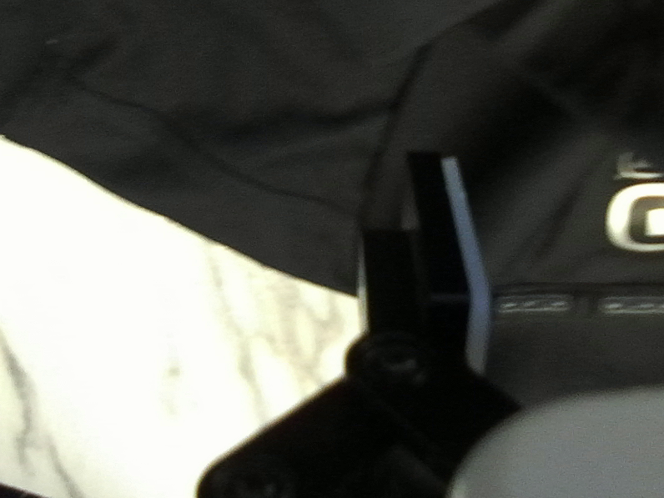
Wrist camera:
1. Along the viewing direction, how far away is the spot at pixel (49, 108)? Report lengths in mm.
285 mm
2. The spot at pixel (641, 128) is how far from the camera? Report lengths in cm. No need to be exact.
23 cm
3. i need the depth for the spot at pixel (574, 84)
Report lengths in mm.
235 mm
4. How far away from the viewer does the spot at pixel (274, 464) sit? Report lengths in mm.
96 mm
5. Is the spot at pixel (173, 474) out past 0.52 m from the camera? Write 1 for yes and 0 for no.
0
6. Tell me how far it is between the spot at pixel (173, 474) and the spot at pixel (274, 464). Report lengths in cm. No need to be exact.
29 cm
